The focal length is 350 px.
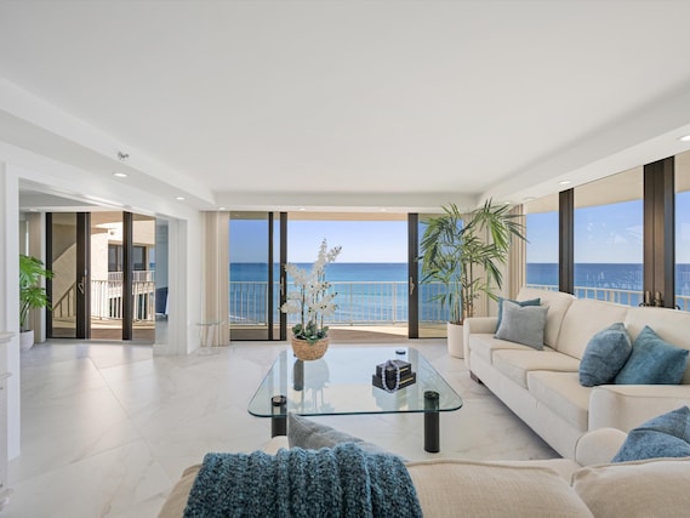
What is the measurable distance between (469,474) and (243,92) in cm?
228

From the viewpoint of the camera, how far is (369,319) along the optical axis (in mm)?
7524

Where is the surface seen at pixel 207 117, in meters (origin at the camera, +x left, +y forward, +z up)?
(0.98, 2.57, 1.02)

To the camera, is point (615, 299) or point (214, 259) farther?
point (214, 259)

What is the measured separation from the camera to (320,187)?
16.2ft

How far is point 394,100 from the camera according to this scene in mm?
2281

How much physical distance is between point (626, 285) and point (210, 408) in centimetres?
437

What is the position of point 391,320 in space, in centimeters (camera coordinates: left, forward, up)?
(-99, 746, -130)

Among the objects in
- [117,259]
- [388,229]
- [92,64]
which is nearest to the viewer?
[92,64]

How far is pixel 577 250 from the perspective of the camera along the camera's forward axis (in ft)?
14.0

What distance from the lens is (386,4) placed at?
1.44 metres

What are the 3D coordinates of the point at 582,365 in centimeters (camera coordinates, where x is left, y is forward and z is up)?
(-167, 244, -75)

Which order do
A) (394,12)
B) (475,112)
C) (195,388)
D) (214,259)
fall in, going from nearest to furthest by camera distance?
(394,12)
(475,112)
(195,388)
(214,259)

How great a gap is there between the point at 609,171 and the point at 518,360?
202 centimetres

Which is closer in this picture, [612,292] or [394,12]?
[394,12]

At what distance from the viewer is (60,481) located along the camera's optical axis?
7.33 feet

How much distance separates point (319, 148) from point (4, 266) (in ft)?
8.10

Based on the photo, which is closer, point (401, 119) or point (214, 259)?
point (401, 119)

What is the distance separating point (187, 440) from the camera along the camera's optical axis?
2.70m

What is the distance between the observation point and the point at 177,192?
430 cm

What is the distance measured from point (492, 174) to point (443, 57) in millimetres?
2784

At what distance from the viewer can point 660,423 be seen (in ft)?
3.43

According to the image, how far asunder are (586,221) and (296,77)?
12.7 ft
